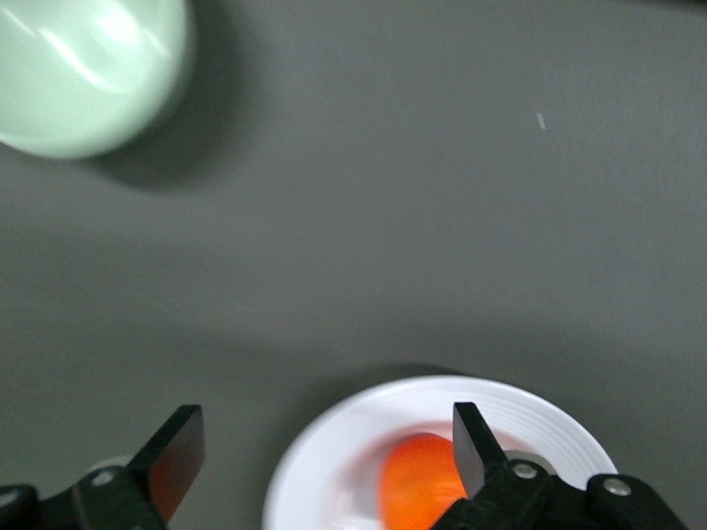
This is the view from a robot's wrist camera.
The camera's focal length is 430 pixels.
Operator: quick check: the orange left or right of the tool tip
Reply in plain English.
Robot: Right, that's it.
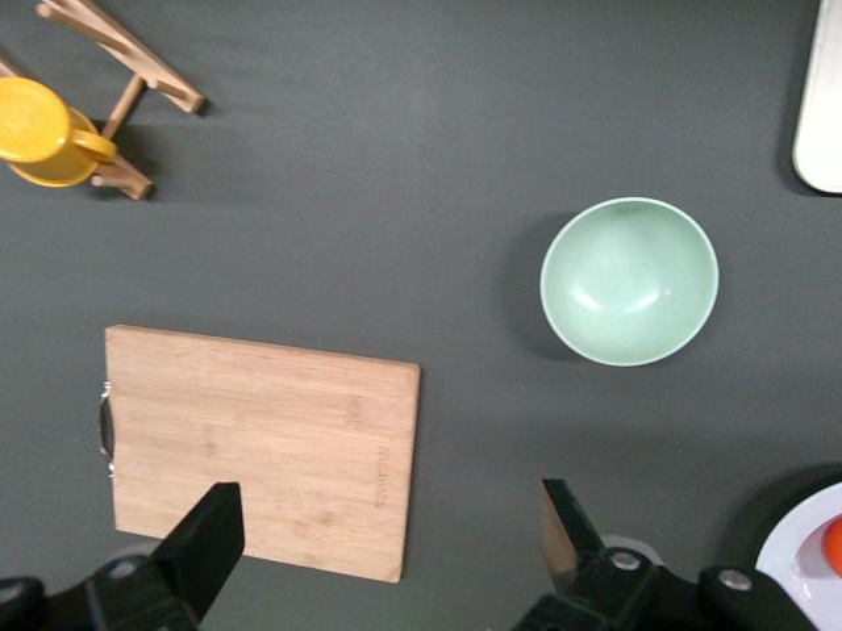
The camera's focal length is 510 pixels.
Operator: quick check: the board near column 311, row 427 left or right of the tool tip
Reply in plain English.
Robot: Left, that's it.
